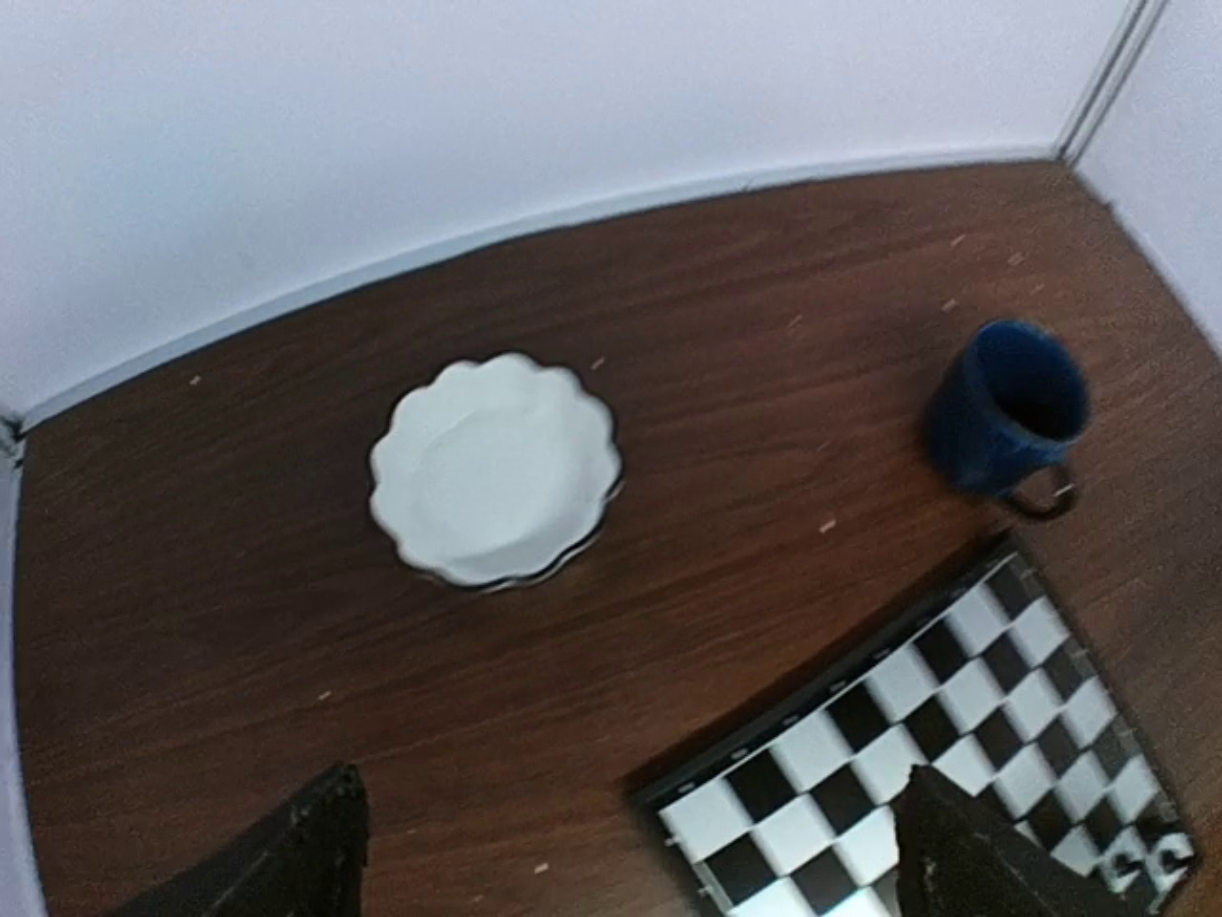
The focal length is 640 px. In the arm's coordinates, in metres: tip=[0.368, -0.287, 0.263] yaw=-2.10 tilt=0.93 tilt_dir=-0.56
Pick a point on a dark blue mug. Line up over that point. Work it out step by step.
Dark blue mug: pixel (1012, 381)
Going straight down, the gripper lands at: (612, 806)
Offset right in the image ≈ 0.256 m
Offset up in the image ≈ 0.239 m
Image right, in the arm's axes = (cos(yaw), sin(yaw)) = (cos(-2.10), sin(-2.10)) = (-0.505, -0.863)
Image up, in the arm's axes = (-sin(yaw), cos(yaw)) = (0.863, -0.505)
Move = offset right * image right + offset up * image up = 0.256 * (-0.505, -0.863) + 0.239 * (0.863, -0.505) = (0.077, -0.342) m
Goal = tip + move = (0.368, -0.287) + (0.077, -0.342) = (0.445, -0.629) m
Length of the move = sqrt(0.077^2 + (-0.342)^2) = 0.351 m
Lined up before moving (within 0.02 m)? 0.351 >= 0.02, so no
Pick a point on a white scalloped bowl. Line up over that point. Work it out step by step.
White scalloped bowl: pixel (493, 463)
Going straight down, the gripper lands at: (612, 806)
Offset right in the image ≈ -0.076 m
Offset up in the image ≈ 0.191 m
Image right, in the arm's axes = (cos(yaw), sin(yaw)) = (cos(-2.10), sin(-2.10)) = (-0.505, -0.863)
Image up, in the arm's axes = (-sin(yaw), cos(yaw)) = (0.863, -0.505)
Move = offset right * image right + offset up * image up = -0.076 * (-0.505, -0.863) + 0.191 * (0.863, -0.505) = (0.203, -0.031) m
Goal = tip + move = (0.368, -0.287) + (0.203, -0.031) = (0.571, -0.318) m
Length of the move = sqrt(0.203^2 + (-0.031)^2) = 0.205 m
Lined up before moving (within 0.02 m)? 0.205 >= 0.02, so no
